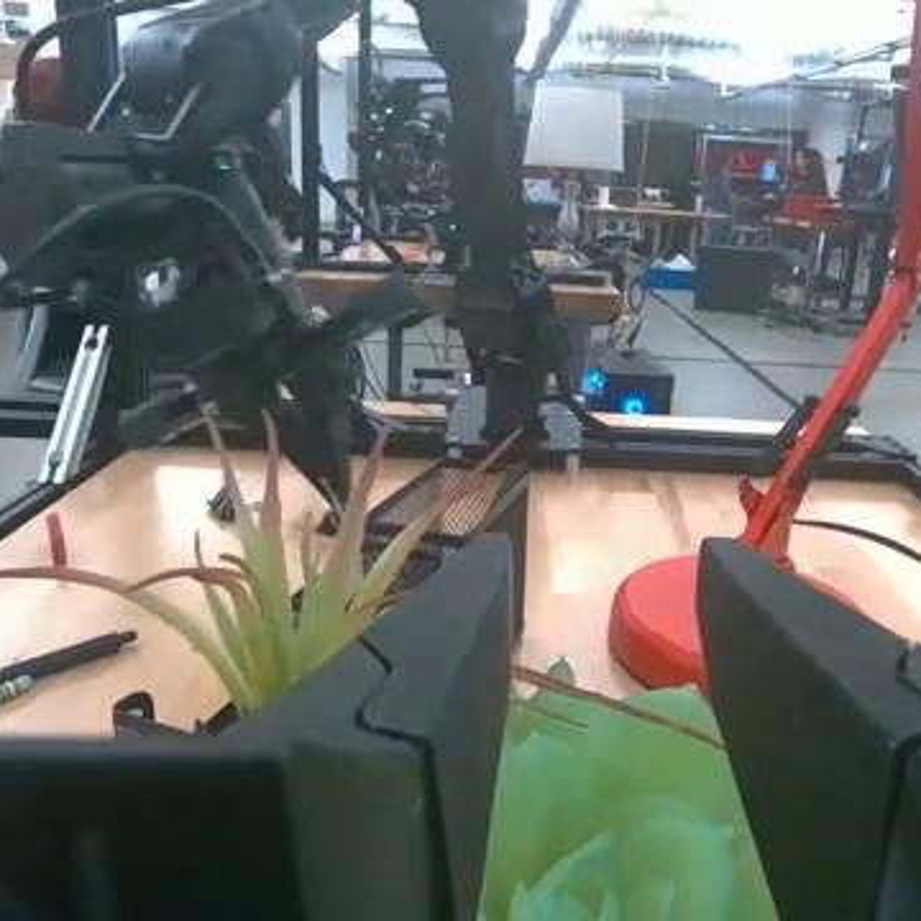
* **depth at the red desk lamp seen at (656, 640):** 439 mm
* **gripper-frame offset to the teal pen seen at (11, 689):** left: 261 mm, then down: 189 mm, then forward: 239 mm
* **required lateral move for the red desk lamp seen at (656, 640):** right
